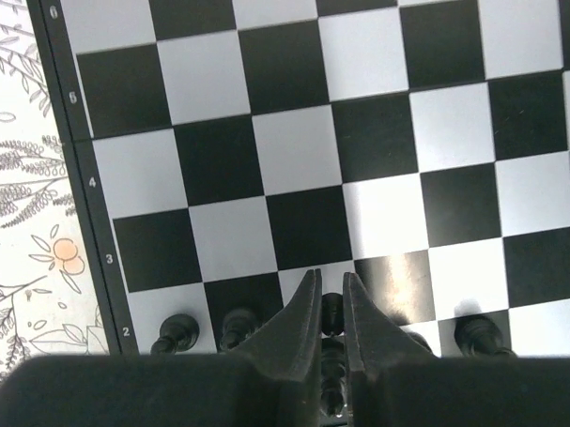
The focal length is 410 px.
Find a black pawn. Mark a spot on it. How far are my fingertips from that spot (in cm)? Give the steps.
Where the fingertips would meet: pixel (336, 280), depth ≈ 14.9 cm
Black pawn: pixel (177, 338), depth ≈ 16.0 cm
Forward = object depth - fingertip depth = 16.0 - 14.9 = 1.1 cm
Right of the fingertips ≈ -6.3 cm
Down from the fingertips ≈ 2.5 cm
Straight-line distance = √(forward² + right² + down²) = √(1.1² + (-6.3)² + 2.5²) = 6.9 cm
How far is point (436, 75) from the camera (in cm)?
16.0
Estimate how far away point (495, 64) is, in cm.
16.0
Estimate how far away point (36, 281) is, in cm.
18.1
